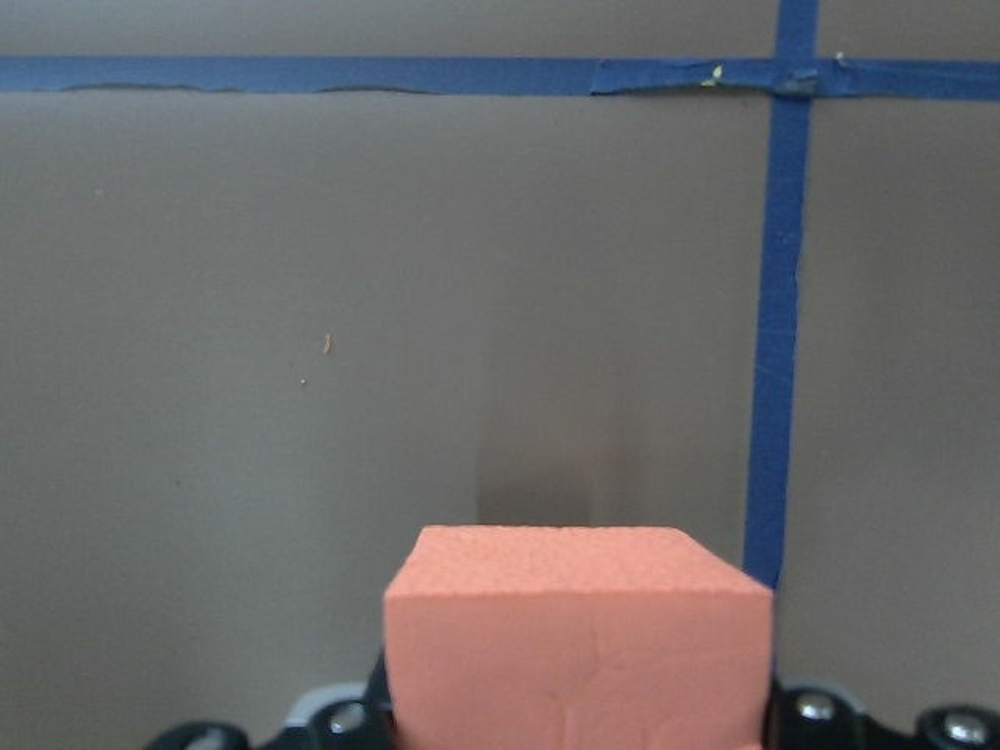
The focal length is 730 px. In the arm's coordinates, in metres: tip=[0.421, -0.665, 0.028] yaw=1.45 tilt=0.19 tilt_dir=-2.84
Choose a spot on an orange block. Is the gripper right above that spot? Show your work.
Orange block: pixel (536, 639)
Where the gripper would land: (557, 638)
Offset right in the image ≈ -0.003 m
Offset up in the image ≈ 0.015 m
Image right, in the arm's axes = (cos(yaw), sin(yaw)) = (cos(1.45), sin(1.45)) = (0.121, 0.993)
Image up, in the arm's axes = (-sin(yaw), cos(yaw)) = (-0.993, 0.121)
Move = offset right * image right + offset up * image up = -0.003 * (0.121, 0.993) + 0.015 * (-0.993, 0.121) = (-0.015, -0.001) m
Goal = tip + move = (0.421, -0.665) + (-0.015, -0.001) = (0.406, -0.666) m
Length of the move = sqrt((-0.015)^2 + (-0.001)^2) = 0.015 m
Lined up (within 0.02 m)? 0.015 < 0.02, so yes
